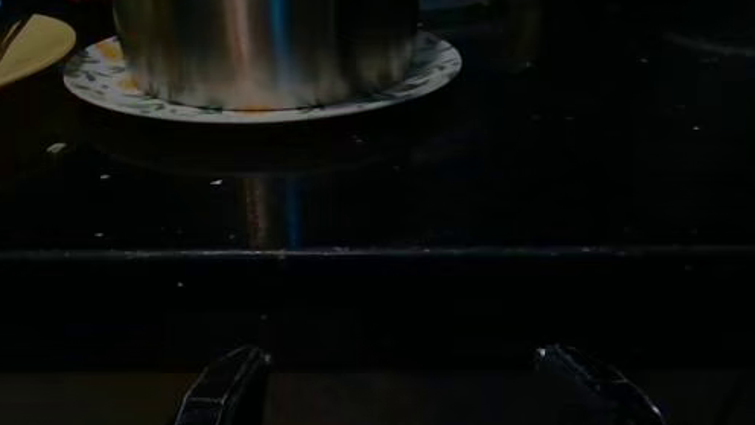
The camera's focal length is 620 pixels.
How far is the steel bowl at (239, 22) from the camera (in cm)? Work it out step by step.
True size ≈ 13.5 cm
Endpoints: (116, 22), (416, 22)
Size in the image = 416 − 116 = 300 px
Depth = focal length × true size ÷ size in the image = 620 × 13.5 ÷ 300 = 27.9 cm
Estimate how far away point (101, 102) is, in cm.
25.8
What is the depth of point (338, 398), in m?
0.247
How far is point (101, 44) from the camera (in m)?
0.328
